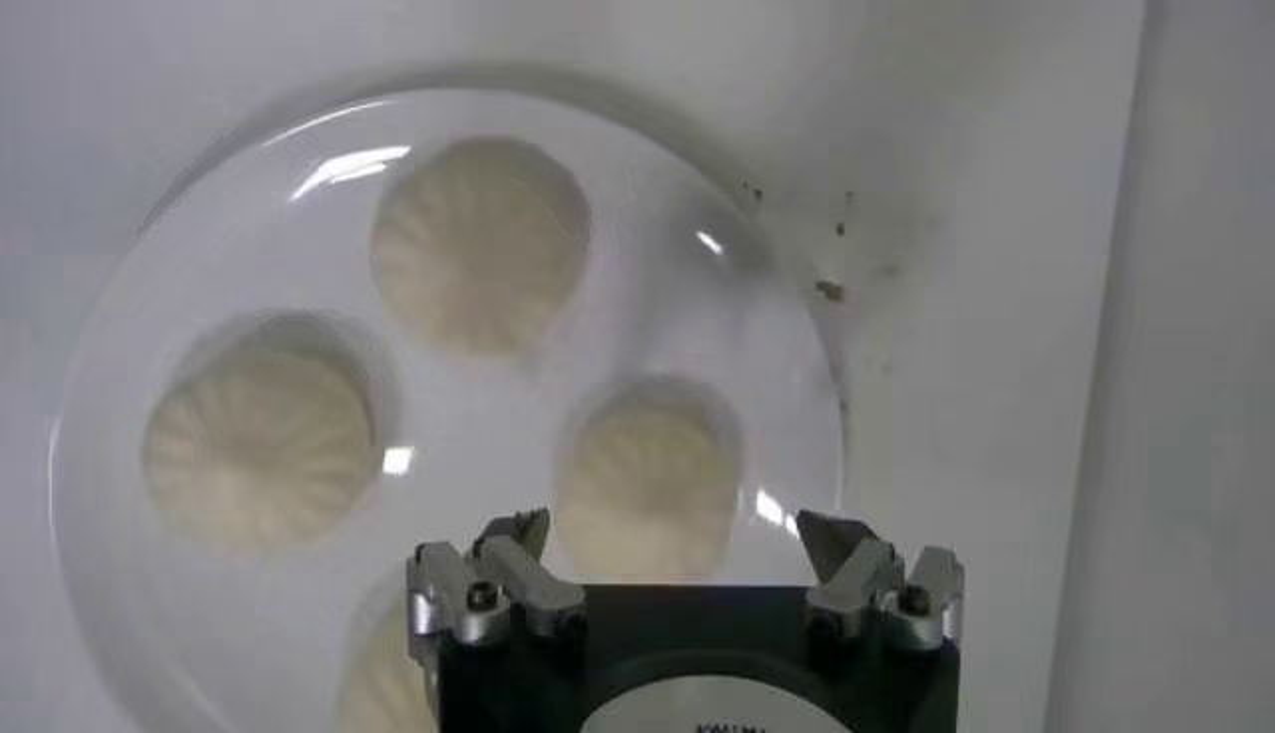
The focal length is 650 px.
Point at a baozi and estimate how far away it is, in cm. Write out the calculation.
Position in the image: (646, 479)
Endpoints: (560, 488), (736, 488)
Size in the image = 736 - 560 = 176 px
True size ≈ 8.2 cm
Distance = focal length × true size / size in the image = 650 × 8.2 / 176 = 30.3 cm
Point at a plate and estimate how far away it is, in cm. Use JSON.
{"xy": [120, 359], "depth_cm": 24.6}
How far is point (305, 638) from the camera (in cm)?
27.9
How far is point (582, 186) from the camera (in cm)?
27.4
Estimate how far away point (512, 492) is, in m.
0.292
